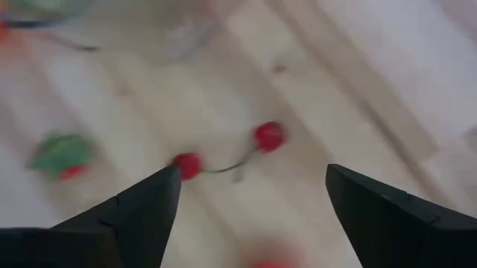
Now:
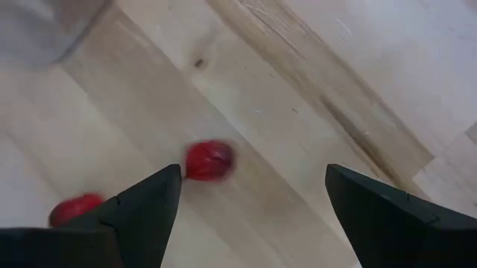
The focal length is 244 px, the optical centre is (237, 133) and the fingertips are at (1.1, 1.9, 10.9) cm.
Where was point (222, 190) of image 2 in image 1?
[277, 157]
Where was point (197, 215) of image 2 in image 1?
[259, 175]
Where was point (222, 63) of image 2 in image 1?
[295, 70]
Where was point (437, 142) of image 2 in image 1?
[441, 139]
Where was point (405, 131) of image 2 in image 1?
[420, 128]
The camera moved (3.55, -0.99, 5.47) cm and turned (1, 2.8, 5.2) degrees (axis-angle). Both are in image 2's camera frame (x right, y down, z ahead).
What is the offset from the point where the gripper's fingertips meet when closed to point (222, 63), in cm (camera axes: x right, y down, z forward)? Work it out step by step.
Same point in image 1: (295, 70)
Lens distortion: small
Without the rotation = (295, 70) rotated by (-1, -2.8, -5.2) degrees = (277, 71)
Parallax in x = 277 - 222 = 55 px
Pixels from centre = 277 - 237 = 40 px
Depth = (focal length × move right - pixels from centre × move ahead) / parallax = (244 × 3.55 - 40 × 5.47) / 55 = (866.2 - 218.8) / 55 = 647.4 / 55 = 11.8 cm
Right of the camera = (x - centre x) × depth / focal length = (222 - 237) × 11.8 / 244 = -0.7 cm
Down from the camera = (y - centre y) × depth / focal length = (63 - 133) × 11.8 / 244 = -3.4 cm
Offset = (right, down, depth) - fingertips = (-0.7, -3.4, 11.8) - (1.1, 1.9, 10.9) = (-1.8, -5.3, 0.9) cm
Between the fingers? no
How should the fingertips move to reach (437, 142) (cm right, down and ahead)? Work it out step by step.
Same point in image 1: (441, 139)
Lens distortion: small, but the parallax is too slight for a reliable depth
Depth by eye ≈ 11.3 cm
Right of the camera = (x - centre x) × depth / focal length = (437 - 237) × 11.3 / 244 = 9.3 cm
Down from the camera = (y - centre y) × depth / focal length = (142 - 133) × 11.3 / 244 = 0.4 cm
Offset = (right, down, depth) - fingertips = (9.3, 0.4, 11.3) - (1.1, 1.9, 10.9) = (8.2, -1.5, 0.4) cm
Between the fingers? no
